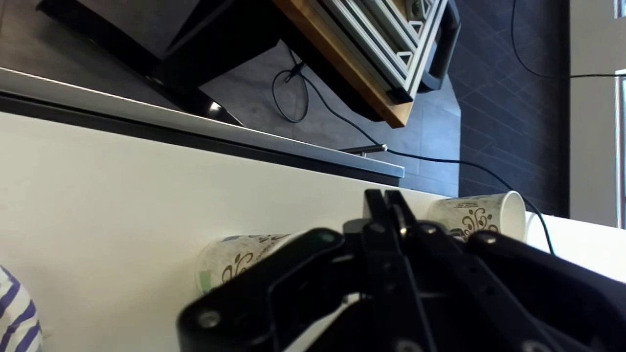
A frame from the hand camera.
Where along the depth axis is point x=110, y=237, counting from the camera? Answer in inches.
10.6 inches
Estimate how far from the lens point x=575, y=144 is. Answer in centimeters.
394.8 centimeters
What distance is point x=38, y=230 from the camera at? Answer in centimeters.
24.2 centimeters
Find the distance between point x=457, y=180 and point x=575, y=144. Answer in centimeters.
254.6 centimeters
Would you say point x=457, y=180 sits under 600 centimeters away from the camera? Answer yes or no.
yes
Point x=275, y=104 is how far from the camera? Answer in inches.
54.5 inches
